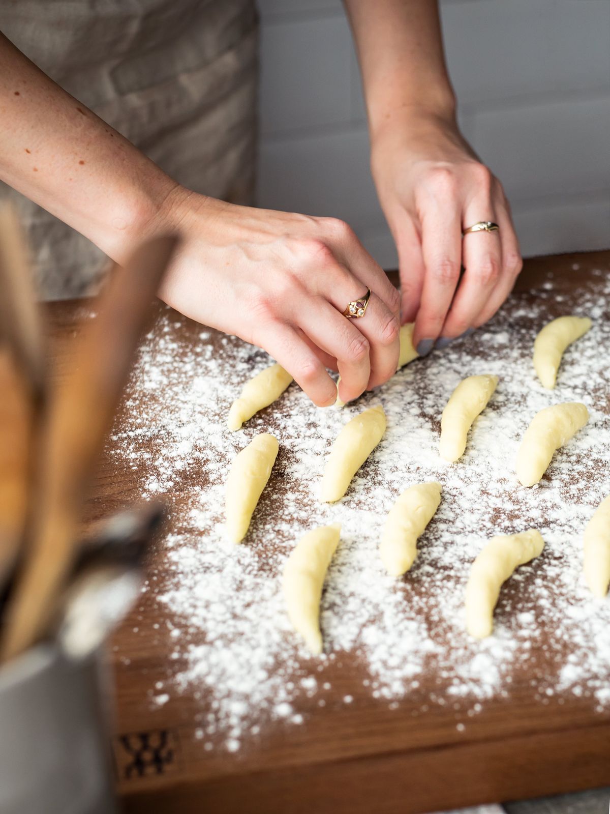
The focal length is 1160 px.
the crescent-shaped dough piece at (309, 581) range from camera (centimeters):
52
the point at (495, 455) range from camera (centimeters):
61
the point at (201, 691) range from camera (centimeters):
49
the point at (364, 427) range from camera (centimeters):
61
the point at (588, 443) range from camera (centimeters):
62
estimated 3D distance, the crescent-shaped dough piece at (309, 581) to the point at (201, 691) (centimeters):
7
